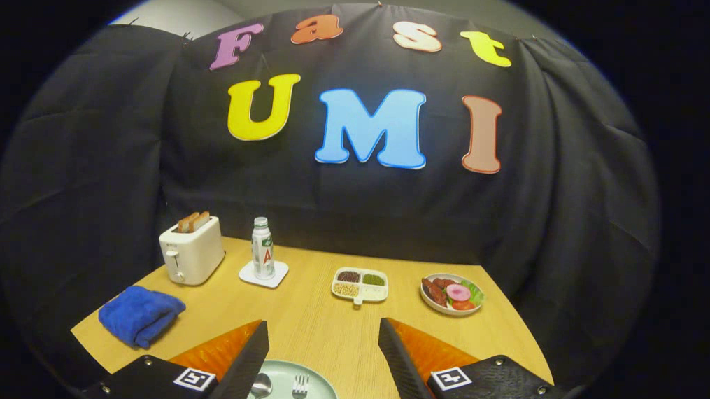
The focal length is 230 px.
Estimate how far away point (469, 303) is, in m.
0.524
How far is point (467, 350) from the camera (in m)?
0.368
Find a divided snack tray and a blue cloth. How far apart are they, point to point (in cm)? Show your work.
Divided snack tray: at (349, 288), depth ≈ 61.6 cm
Blue cloth: at (141, 312), depth ≈ 32.9 cm
Offset across the image ≈ 44.6 cm
Depth offset = 61.6 − 32.9 = 28.7 cm
Total distance = √(offset across the image² + depth offset²) = √(44.6² + 28.7²) = 53.0 cm
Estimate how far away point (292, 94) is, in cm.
65.0
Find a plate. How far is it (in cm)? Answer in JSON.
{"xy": [436, 306], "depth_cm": 52.6}
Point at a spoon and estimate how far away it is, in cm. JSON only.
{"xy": [262, 387], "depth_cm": 28.5}
